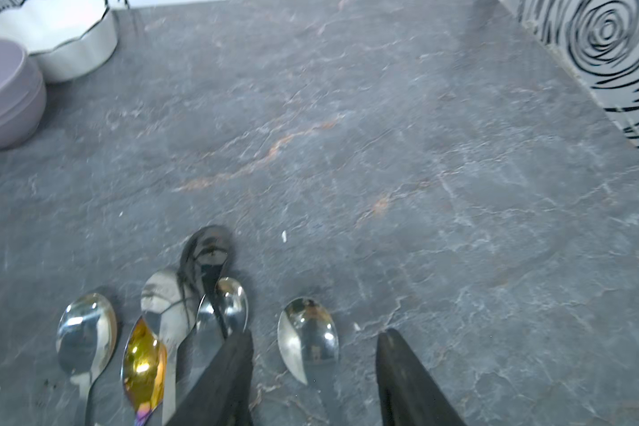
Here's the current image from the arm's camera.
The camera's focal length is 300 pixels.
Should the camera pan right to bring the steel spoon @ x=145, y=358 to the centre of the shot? no
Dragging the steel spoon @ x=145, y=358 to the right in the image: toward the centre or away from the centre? toward the centre
